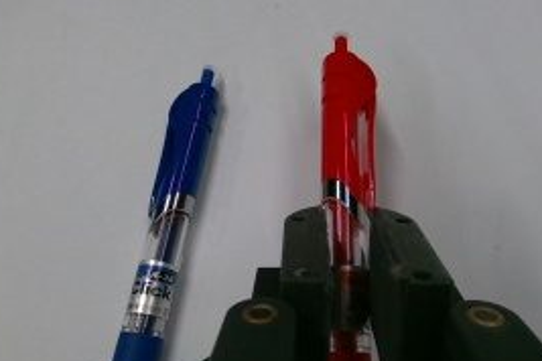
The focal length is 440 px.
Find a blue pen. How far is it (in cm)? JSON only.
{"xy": [187, 134], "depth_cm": 14.6}
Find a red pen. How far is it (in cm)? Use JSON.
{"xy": [348, 102], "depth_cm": 11.0}
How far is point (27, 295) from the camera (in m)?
0.137
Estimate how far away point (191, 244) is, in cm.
14.0
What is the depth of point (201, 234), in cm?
14.1
